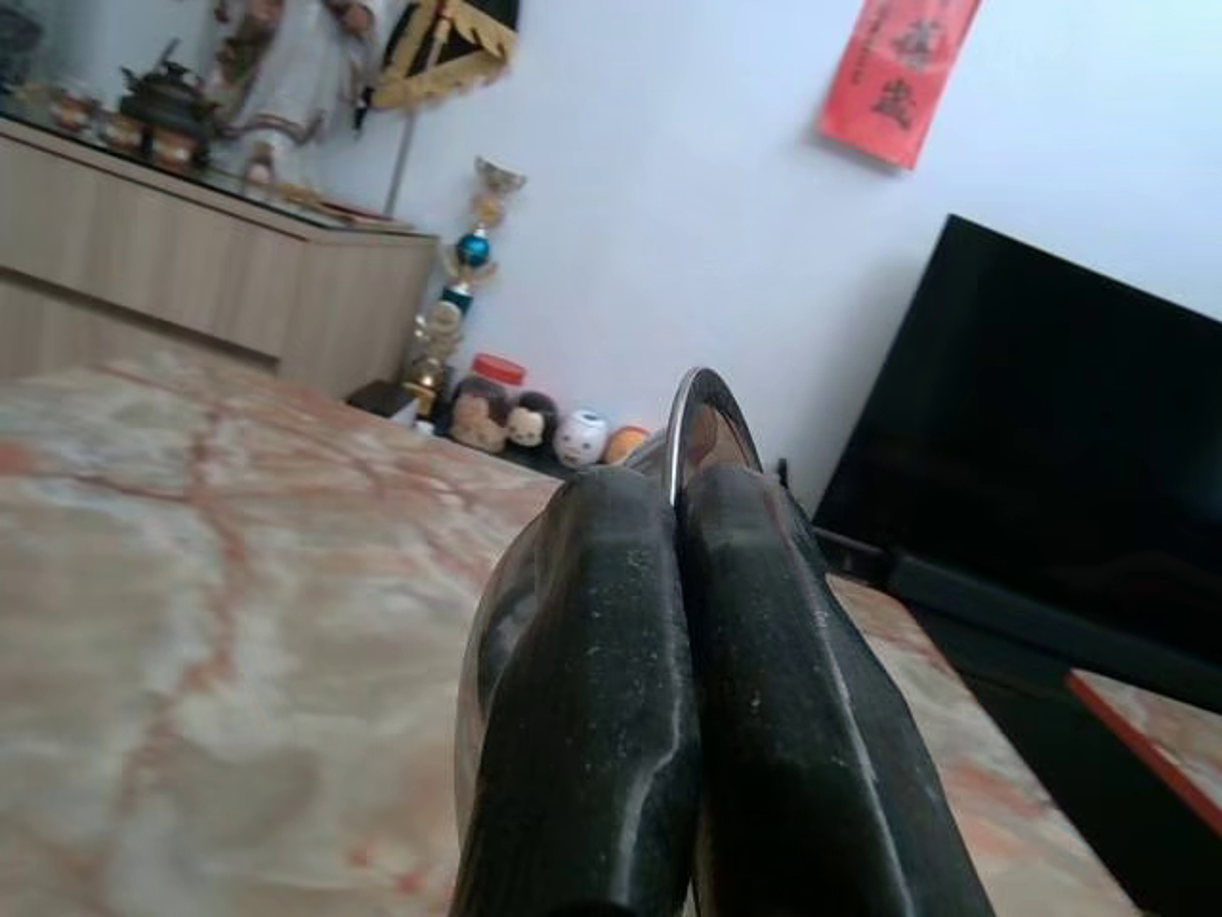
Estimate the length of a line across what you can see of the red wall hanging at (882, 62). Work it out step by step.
True size ≈ 19.0 cm
Edge pixels: (847, 49), (945, 88)
Size in the image = √((945 − 847)² + (88 − 49)²) = 105 px
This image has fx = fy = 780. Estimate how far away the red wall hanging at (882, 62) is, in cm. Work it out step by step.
Distance from the camera = focal length × true size ÷ size in the image = 780 × 19.0 ÷ 105 = 141.1 cm
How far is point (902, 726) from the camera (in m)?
0.061
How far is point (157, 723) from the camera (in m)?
0.329
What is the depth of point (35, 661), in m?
0.338
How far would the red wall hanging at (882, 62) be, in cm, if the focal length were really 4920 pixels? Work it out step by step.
Distance from the camera = focal length × true size ÷ size in the image = 4920 × 19.0 ÷ 105 = 890.3 cm
